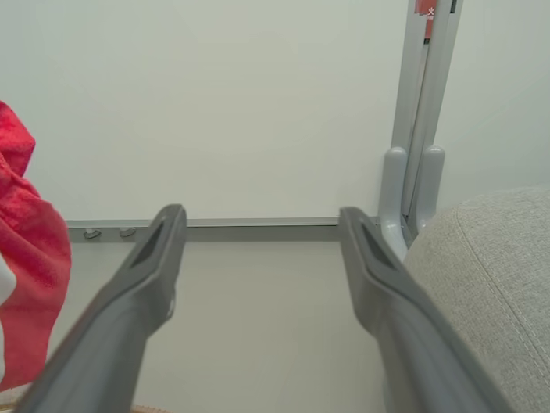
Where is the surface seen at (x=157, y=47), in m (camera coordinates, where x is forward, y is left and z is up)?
(0.614, 0.196, 0.266)

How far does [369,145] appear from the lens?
710mm

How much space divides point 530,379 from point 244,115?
547mm

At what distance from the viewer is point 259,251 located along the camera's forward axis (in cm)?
83.1

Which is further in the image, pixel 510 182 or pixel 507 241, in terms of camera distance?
pixel 510 182

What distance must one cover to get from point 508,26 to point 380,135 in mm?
251

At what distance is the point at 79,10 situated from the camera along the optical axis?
581 mm

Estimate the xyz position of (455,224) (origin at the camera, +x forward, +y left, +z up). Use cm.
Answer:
(39.0, -17.7, -1.7)

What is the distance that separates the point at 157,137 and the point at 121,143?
0.074 m

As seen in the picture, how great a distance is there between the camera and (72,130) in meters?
0.698

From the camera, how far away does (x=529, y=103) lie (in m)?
0.657

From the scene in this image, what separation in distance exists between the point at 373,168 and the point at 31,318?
2.079 ft

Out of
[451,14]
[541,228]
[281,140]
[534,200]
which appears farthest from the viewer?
[281,140]

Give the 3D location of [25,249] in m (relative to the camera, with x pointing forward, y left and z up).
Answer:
(0.195, 0.132, -0.023)

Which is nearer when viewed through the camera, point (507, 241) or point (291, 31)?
point (507, 241)

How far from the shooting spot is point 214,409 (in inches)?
22.15

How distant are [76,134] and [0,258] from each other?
0.602 m

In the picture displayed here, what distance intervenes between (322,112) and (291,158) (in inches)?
4.14

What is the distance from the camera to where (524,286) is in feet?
0.990

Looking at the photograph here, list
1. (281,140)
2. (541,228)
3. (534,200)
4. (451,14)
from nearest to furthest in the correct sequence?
(541,228) → (534,200) → (451,14) → (281,140)

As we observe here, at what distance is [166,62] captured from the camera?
24.74 inches

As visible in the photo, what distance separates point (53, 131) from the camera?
0.700 meters

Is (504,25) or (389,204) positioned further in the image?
(389,204)
